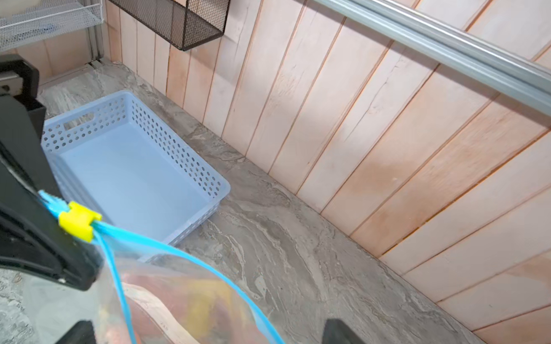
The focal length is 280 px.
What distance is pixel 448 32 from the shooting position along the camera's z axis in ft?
1.35

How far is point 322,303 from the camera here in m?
0.54

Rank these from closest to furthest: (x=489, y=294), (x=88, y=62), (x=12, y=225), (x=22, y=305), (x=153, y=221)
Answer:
(x=12, y=225), (x=22, y=305), (x=153, y=221), (x=489, y=294), (x=88, y=62)

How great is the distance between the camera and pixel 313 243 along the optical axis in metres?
0.61

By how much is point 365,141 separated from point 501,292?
30.8 centimetres

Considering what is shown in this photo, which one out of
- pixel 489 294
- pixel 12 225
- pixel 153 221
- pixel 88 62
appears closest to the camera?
pixel 12 225

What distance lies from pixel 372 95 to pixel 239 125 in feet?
0.99

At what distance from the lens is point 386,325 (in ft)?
1.83

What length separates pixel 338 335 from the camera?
9.1 centimetres

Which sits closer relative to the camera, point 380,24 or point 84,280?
point 84,280

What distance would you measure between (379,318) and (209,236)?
13.29 inches

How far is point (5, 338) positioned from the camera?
1.069 feet

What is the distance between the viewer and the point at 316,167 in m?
0.63

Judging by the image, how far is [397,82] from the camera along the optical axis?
486mm

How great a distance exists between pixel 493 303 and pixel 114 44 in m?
1.06

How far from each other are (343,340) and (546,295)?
1.901ft

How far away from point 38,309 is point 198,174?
1.162ft

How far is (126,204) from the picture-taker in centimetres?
51.3

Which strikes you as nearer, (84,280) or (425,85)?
(84,280)

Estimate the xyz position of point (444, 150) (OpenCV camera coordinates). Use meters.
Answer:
(0.246, -0.030, 0.497)

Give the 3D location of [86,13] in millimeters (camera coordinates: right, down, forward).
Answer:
(-473, -374, 628)

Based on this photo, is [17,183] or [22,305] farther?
[22,305]

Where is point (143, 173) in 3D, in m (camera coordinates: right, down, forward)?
(-0.291, 0.003, 0.573)
